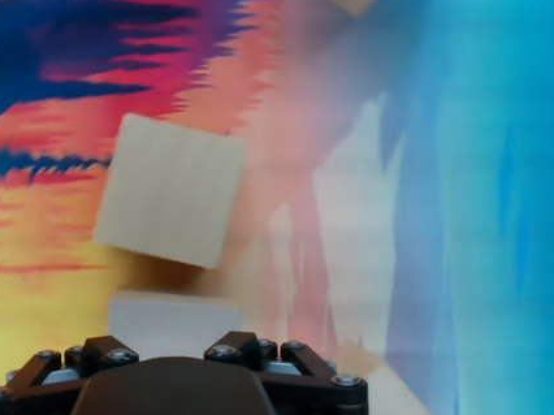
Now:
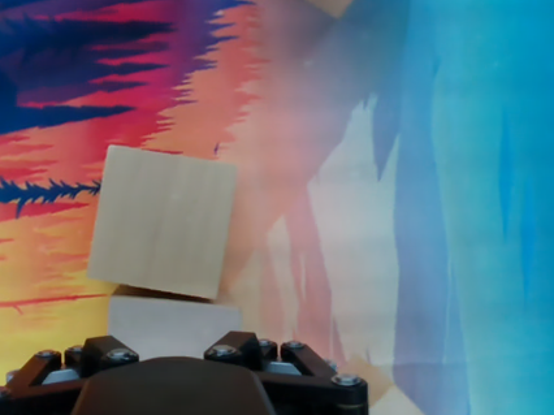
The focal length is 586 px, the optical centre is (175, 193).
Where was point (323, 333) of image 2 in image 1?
[317, 318]
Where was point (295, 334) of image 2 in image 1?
[290, 319]
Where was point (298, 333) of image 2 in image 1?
[293, 317]
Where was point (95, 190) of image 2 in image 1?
[106, 164]
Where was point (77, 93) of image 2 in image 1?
[97, 69]
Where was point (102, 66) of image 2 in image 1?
[124, 46]
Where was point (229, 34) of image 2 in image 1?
[250, 24]
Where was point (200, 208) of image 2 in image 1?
[210, 182]
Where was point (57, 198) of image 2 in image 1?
[69, 169]
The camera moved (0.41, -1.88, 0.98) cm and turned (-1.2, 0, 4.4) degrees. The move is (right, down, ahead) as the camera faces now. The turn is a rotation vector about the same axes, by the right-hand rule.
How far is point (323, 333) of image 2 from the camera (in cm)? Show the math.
Same point in image 1: (317, 318)
Lens distortion: small
With the camera's turn undone = (317, 318) rotated by (1.2, 0, -4.4) degrees = (325, 294)
Parallax in y = 294 - 333 = -39 px
Pixels from centre = 294 - 193 = 101 px
Depth = (focal length × move down - pixels from centre × move ahead) / parallax = (586 × (-1.88) - 101 × 0.98) / (-39) = (-1101.68 - 98.98) / (-39) = -1200.66 / (-39) = 30.8 cm
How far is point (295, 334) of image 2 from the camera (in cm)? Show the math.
Same point in image 1: (290, 319)
Lens distortion: small
With the camera's turn undone = (290, 319) rotated by (1.2, 0, -4.4) degrees = (298, 297)
Parallax in y = 297 - 334 = -37 px
Pixels from centre = 297 - 193 = 104 px
Depth = (focal length × move down - pixels from centre × move ahead) / parallax = (586 × (-1.88) - 104 × 0.98) / (-37) = (-1101.68 - 101.92) / (-37) = -1203.6 / (-37) = 32.5 cm
